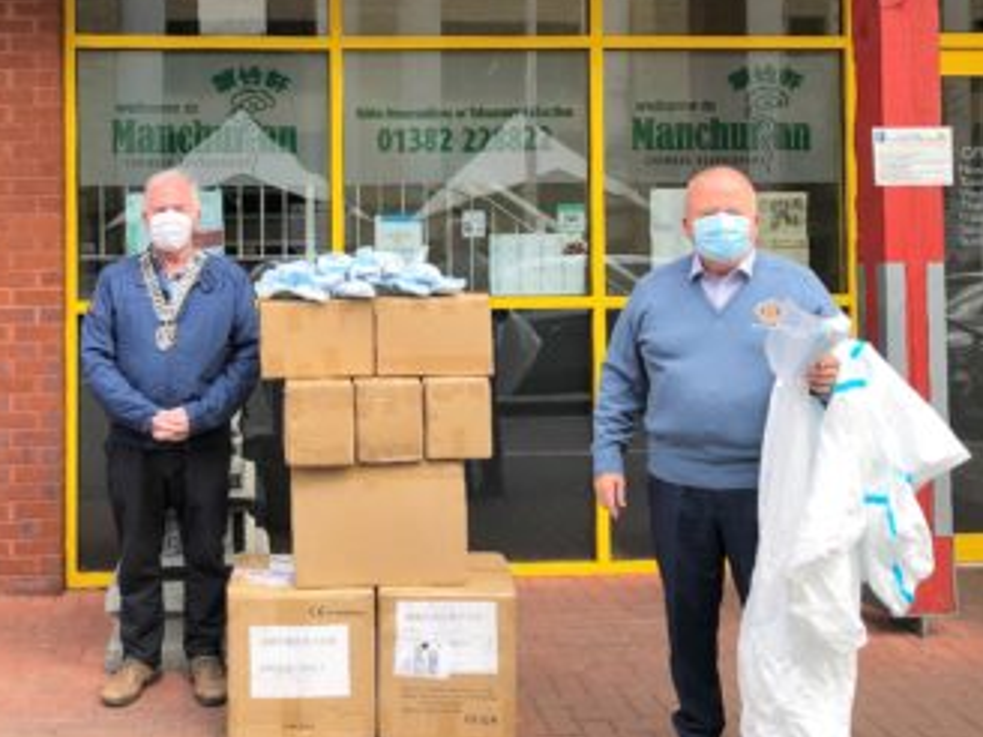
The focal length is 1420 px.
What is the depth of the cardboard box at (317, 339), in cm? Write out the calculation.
Edge pixels: (260, 339), (374, 339)
Actual size ≈ 35.3 cm
Size in pixels = 374 − 260 = 114 px
Distance = focal length × actual size ÷ size in pixels = 1420 × 35.3 ÷ 114 = 439.7 cm
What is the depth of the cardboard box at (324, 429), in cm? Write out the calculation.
Edge pixels: (319, 379), (319, 468)
Actual size ≈ 27.2 cm
Size in pixels = 468 − 379 = 89 px
Distance = focal length × actual size ÷ size in pixels = 1420 × 27.2 ÷ 89 = 434.0 cm
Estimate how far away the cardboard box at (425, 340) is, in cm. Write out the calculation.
Edge pixels: (373, 335), (492, 335)
Actual size ≈ 36.7 cm
Size in pixels = 492 − 373 = 119 px
Distance = focal length × actual size ÷ size in pixels = 1420 × 36.7 ÷ 119 = 437.9 cm
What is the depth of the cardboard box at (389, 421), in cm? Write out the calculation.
Edge pixels: (389, 377), (389, 464)
Actual size ≈ 26.6 cm
Size in pixels = 464 − 377 = 87 px
Distance = focal length × actual size ÷ size in pixels = 1420 × 26.6 ÷ 87 = 434.2 cm
